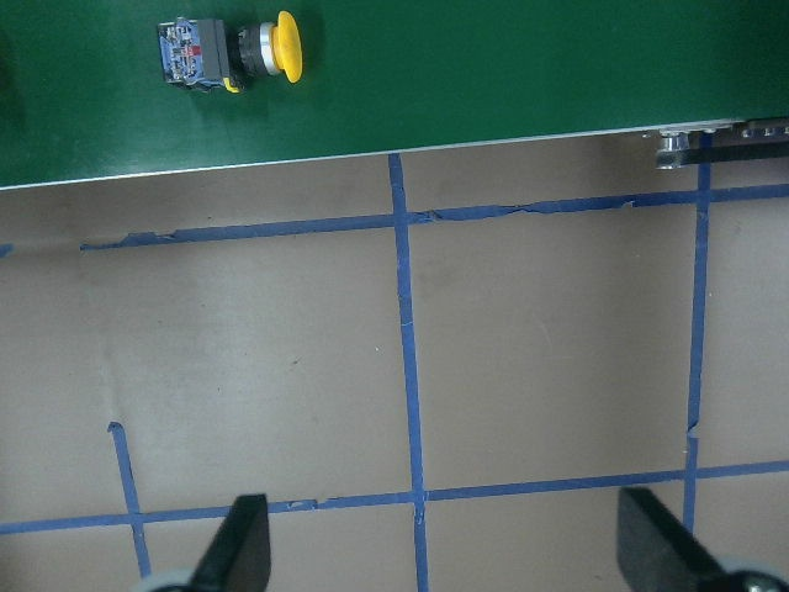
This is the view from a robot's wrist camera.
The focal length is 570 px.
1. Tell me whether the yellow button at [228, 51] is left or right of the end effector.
Left.
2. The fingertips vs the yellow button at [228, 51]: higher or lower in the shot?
In the shot, the fingertips appear lower than the yellow button at [228, 51].
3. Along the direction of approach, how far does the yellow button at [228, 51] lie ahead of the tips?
0.198 m along the approach axis.
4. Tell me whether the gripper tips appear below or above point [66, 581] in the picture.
The gripper tips appear above point [66, 581] in the picture.
